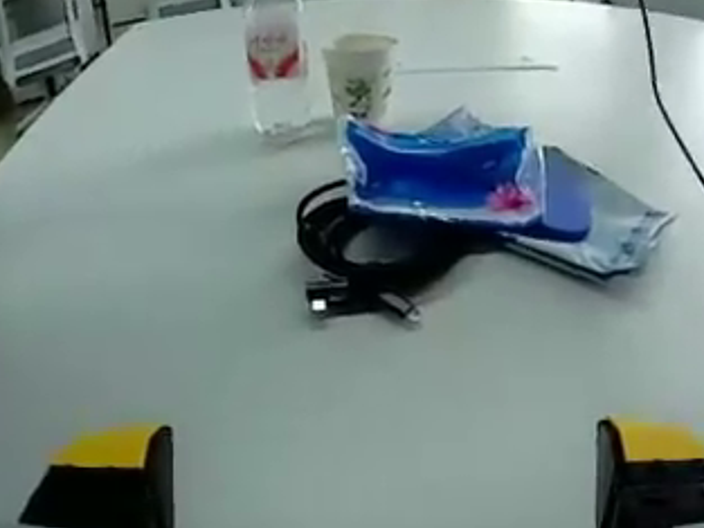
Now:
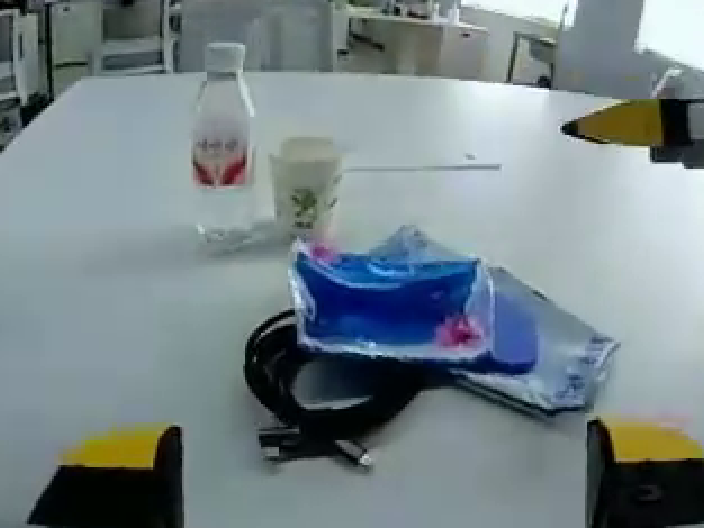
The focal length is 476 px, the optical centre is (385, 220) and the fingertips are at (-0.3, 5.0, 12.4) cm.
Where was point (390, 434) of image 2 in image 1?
[439, 291]
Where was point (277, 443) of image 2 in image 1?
[325, 298]
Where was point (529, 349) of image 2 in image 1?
[582, 218]
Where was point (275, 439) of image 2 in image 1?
[323, 293]
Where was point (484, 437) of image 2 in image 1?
[534, 300]
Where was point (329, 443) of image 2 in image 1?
[376, 298]
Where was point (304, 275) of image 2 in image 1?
[355, 142]
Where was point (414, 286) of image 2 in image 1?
[465, 153]
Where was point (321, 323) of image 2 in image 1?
[372, 186]
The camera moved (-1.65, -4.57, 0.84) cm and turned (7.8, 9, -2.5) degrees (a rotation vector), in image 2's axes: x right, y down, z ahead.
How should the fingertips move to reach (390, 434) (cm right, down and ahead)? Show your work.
In image 1: (439, 291)
Lens distortion: too large to triangulate
Depth by eye ≈ 25.9 cm
Right of the camera ≈ 0.3 cm
Down from the camera ≈ 12.6 cm
From the fingertips = (right, down, depth) − fingertips = (0.3, 12.6, 25.9) − (-0.3, 5.0, 12.4) = (0.6, 7.6, 13.5) cm
Between the fingers? no
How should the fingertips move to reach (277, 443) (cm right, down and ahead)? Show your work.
In image 1: (325, 298)
Lens distortion: too large to triangulate
Depth by eye ≈ 22.9 cm
Right of the camera ≈ -5.7 cm
Down from the camera ≈ 11.9 cm
From the fingertips = (right, down, depth) − fingertips = (-5.7, 11.9, 22.9) − (-0.3, 5.0, 12.4) = (-5.4, 6.9, 10.5) cm
Between the fingers? no
